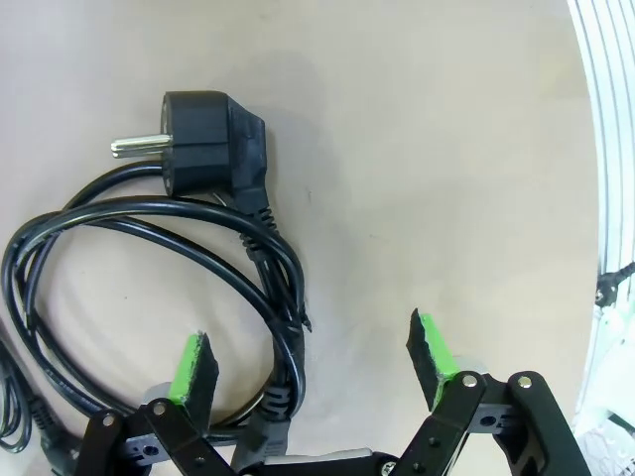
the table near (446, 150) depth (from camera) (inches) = 6
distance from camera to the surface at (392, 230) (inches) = 6
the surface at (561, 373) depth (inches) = 8
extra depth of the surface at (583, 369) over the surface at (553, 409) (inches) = 5
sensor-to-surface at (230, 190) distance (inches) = 5
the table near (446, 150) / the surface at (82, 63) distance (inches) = 7
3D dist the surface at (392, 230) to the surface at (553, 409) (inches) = 4
